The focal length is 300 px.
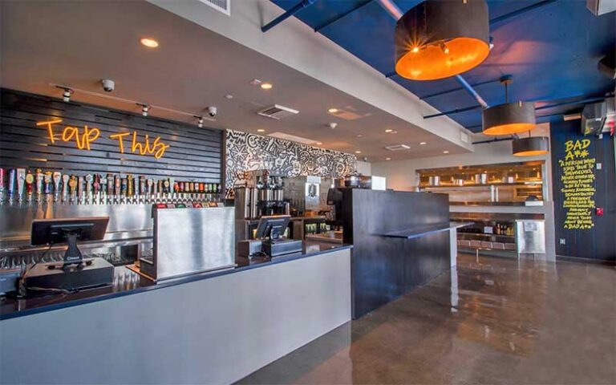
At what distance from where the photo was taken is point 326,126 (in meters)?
5.86

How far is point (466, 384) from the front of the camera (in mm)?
2482

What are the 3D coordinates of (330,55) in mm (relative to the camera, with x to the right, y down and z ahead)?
(285, -1768, 3816)

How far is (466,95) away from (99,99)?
6.27 meters

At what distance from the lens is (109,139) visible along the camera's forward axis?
472 centimetres

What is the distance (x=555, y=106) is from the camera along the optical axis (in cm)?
641

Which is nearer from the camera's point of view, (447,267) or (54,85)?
(54,85)

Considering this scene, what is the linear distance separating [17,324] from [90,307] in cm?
31

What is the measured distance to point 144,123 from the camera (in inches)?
201

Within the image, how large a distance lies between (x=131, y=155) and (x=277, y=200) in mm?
3047

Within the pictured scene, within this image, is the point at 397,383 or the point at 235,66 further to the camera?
the point at 235,66

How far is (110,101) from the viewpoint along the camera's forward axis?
436 centimetres

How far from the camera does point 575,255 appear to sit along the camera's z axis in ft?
25.0

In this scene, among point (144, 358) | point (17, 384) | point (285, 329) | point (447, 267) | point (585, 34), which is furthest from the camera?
point (447, 267)

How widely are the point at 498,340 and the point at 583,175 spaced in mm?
6805

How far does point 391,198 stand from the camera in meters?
4.68

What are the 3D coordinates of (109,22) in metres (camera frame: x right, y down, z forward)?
(-1.66, -1.42, 2.47)

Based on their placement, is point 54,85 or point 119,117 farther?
point 119,117

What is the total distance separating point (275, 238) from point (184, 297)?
3.68 ft

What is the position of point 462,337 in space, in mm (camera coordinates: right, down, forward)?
(1740, 1631, 3326)

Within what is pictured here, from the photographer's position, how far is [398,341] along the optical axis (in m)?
3.24

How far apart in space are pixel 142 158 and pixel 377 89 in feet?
13.4

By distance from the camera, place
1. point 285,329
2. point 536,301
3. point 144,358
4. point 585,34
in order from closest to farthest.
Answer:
point 144,358, point 285,329, point 585,34, point 536,301
